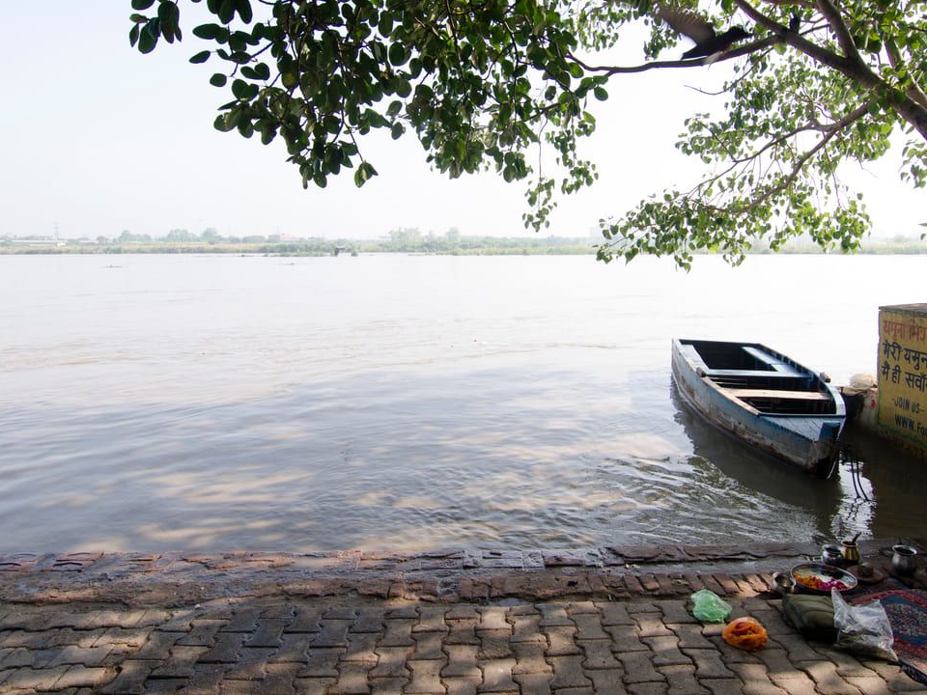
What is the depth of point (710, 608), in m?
4.031
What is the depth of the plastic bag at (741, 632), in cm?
368.2
